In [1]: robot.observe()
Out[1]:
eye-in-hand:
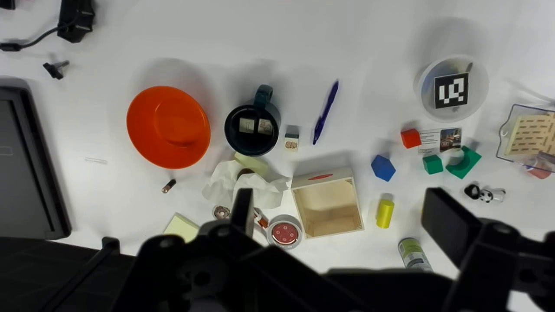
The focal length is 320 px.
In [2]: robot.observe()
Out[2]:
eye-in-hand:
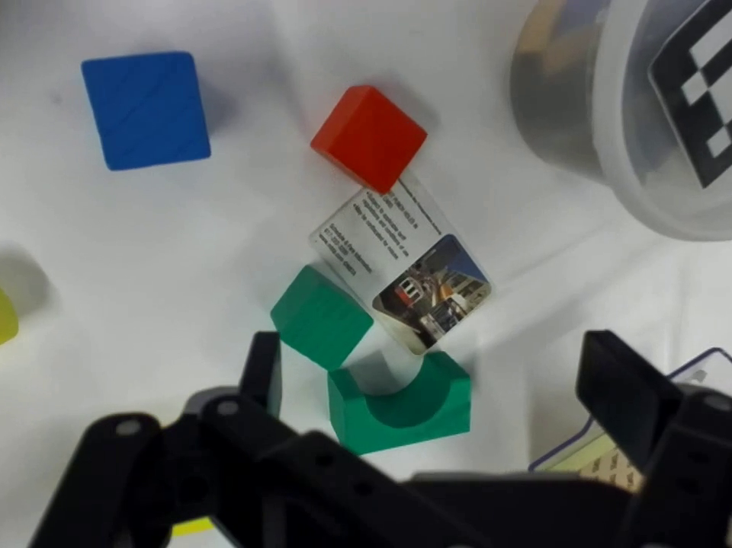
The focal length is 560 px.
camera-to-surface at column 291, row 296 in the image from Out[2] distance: 235 mm.
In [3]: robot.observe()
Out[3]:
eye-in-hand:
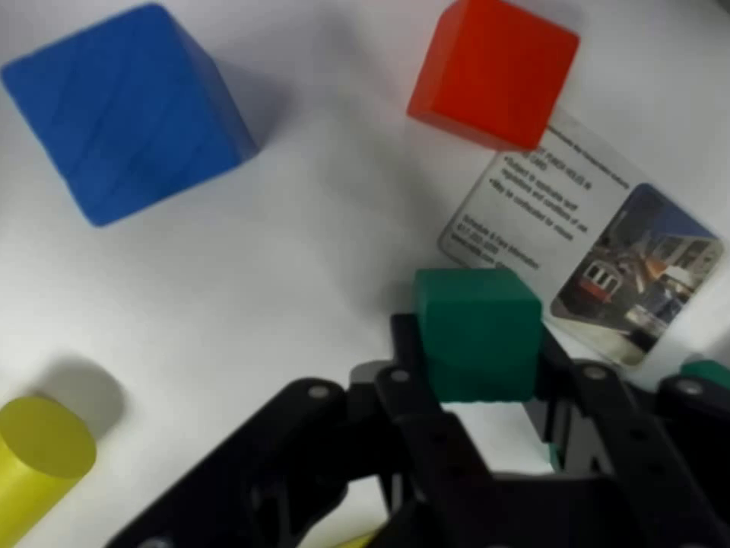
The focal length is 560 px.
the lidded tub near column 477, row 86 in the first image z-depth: 545 mm.
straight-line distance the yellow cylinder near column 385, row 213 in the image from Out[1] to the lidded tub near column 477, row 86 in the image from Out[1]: 315 mm.
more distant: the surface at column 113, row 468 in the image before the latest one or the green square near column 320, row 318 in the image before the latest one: The green square near column 320, row 318 in the image before the latest one.
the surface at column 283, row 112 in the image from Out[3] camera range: 156 mm.
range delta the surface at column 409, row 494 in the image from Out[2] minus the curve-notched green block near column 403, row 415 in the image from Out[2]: -176 mm.
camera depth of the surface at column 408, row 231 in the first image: 752 mm.
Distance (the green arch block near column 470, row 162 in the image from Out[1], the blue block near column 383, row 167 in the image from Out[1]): 175 mm.
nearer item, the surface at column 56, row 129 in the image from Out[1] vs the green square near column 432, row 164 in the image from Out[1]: The green square near column 432, row 164 in the image from Out[1].
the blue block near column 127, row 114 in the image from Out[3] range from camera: 97 mm.
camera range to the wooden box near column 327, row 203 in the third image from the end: 745 mm.
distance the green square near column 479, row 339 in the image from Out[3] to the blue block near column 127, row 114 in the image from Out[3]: 95 mm.
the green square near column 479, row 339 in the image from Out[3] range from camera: 142 mm.
